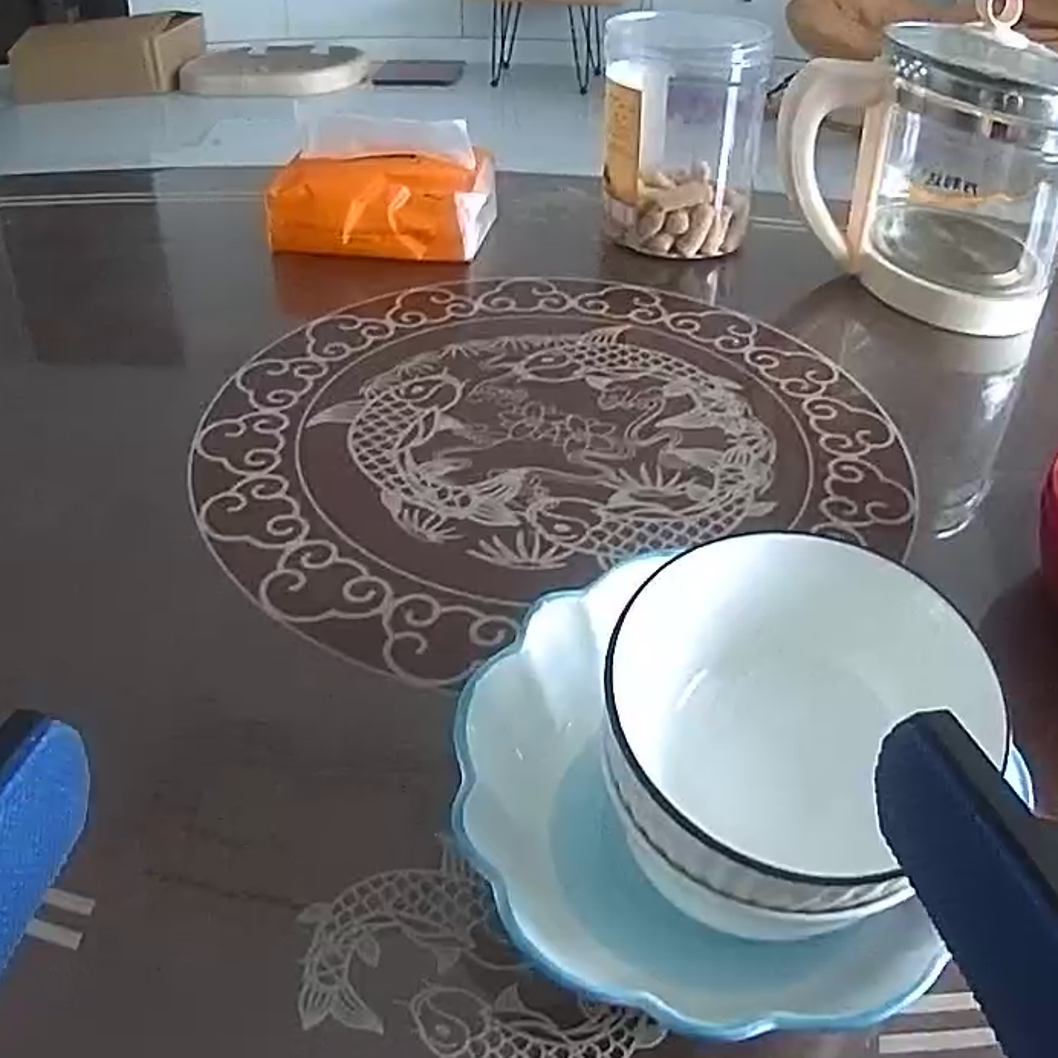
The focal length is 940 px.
If you kept only the pixel columns with index above width / 2, would the orange tissue pack at [356, 199] still be visible?
A: no B: yes
A
Is the claim 'the plain white bowl at [765, 668] is not on the right side of the photo' correct?
A: yes B: no
B
